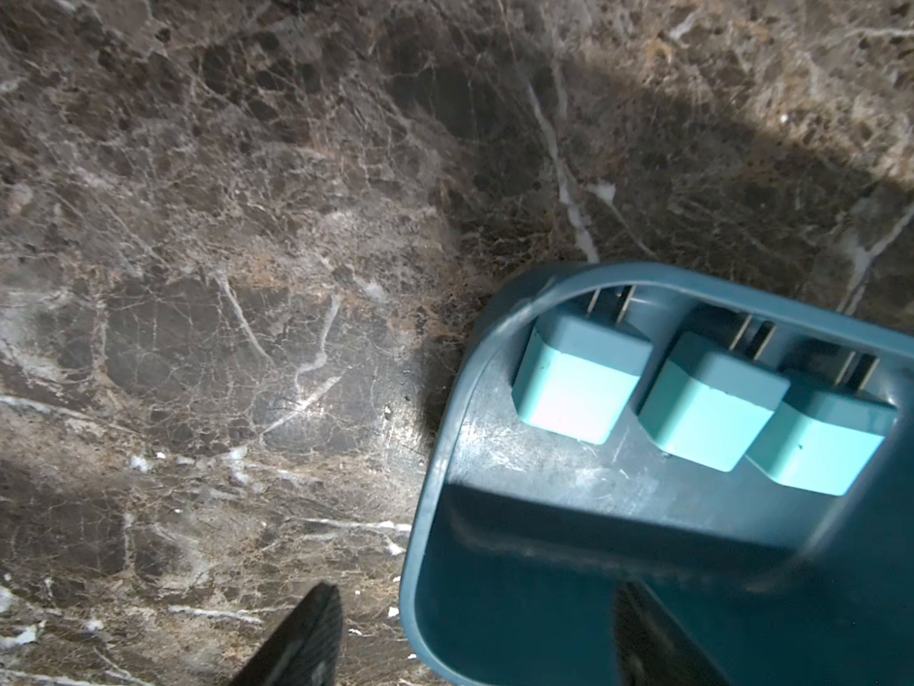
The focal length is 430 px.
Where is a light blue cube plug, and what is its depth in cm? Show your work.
Position in the image: (820, 440)
Opposite edges: (796, 487), (845, 388)
Size in pixels = sqrt((845 - 796)**2 + (487 - 388)**2) = 110 px
Physical size ~ 4.3 cm
Depth = focal length * physical size / size in pixels = 430 * 4.3 / 110 = 16.8 cm
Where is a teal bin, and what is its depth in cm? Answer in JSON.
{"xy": [837, 598], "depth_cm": 22.0}
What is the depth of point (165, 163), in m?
0.151
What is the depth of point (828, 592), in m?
0.224
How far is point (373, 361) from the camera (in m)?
0.182
